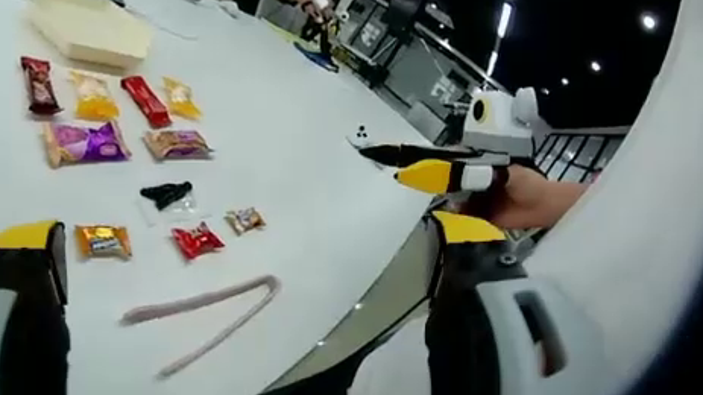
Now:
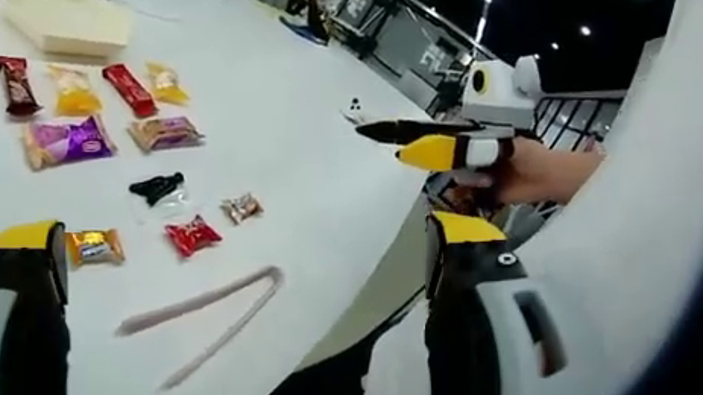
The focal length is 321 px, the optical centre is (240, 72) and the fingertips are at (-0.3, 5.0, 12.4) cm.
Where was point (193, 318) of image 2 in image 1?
[192, 315]
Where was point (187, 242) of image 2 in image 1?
[192, 245]
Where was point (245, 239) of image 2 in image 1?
[246, 248]
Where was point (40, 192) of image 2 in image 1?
[57, 188]
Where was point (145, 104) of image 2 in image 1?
[159, 115]
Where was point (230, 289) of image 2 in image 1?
[229, 292]
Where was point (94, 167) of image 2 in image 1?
[110, 170]
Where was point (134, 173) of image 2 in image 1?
[146, 179]
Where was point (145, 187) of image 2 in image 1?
[155, 192]
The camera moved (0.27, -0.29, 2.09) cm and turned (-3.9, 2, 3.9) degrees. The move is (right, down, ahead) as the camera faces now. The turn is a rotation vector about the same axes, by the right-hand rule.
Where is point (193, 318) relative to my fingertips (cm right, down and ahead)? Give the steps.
Same point in image 1: (192, 315)
Lens distortion: significant, but it mostly cancels in the depth
With the camera's turn undone = (192, 315) rotated by (3.9, -2, -3.9) degrees = (198, 286)
Parallax in y = 286 - 318 = -32 px
Pixels from centre = 286 - 72 = 214 px
Depth = (focal length · move down - pixels from centre · move ahead) / parallax = (321 · (-0.29) - 214 · 2.09) / (-32) = (-93.09 - 447.26) / (-32) = -540.35 / (-32) = 16.9 cm
Right of the camera ≈ -3.2 cm
Down from the camera ≈ 16.6 cm
From the fingertips = (right, down, depth) - fingertips = (-3.2, 16.6, 16.9) - (-0.3, 5.0, 12.4) = (-2.9, 11.6, 4.5) cm
Between the fingers? no
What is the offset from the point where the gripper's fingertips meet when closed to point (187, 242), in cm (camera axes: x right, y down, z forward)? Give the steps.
Same point in image 1: (192, 245)
Lens distortion: too large to triangulate
Depth by eye ≈ 22.3 cm
Right of the camera ≈ -4.1 cm
Down from the camera ≈ 13.2 cm
From the fingertips = (right, down, depth) - fingertips = (-4.1, 13.2, 22.3) - (-0.3, 5.0, 12.4) = (-3.8, 8.2, 9.9) cm
Between the fingers? no
